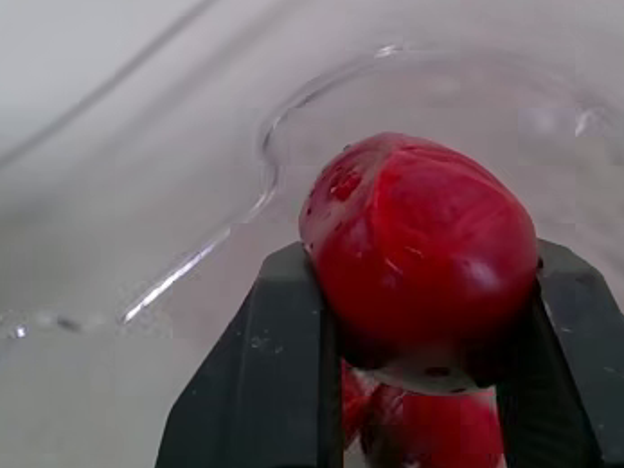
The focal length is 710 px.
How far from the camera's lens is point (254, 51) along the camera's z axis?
9.89 inches

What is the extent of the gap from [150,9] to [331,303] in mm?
233

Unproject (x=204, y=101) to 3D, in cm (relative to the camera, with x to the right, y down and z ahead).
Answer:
(-3.8, -4.6, 24.8)

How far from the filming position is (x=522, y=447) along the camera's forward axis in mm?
75

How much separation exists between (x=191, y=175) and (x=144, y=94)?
4.5cm

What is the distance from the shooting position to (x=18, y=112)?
276mm

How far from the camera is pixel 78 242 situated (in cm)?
23.8

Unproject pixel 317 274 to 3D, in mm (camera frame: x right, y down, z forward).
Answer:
(1, 4, 79)

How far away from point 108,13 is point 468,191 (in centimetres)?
24.6

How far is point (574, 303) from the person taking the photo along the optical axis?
2.81 inches

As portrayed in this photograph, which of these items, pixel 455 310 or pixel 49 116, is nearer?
pixel 455 310

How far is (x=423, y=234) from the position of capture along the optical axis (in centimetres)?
7.3

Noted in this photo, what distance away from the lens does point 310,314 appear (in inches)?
2.84

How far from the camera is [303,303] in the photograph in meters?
0.074

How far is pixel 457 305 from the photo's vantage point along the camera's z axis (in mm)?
72

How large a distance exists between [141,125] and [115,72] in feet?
0.100

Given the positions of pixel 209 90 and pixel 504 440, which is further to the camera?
pixel 209 90

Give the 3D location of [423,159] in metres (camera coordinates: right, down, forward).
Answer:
(0.013, -0.008, 0.079)

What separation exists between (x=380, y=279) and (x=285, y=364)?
1.4 cm
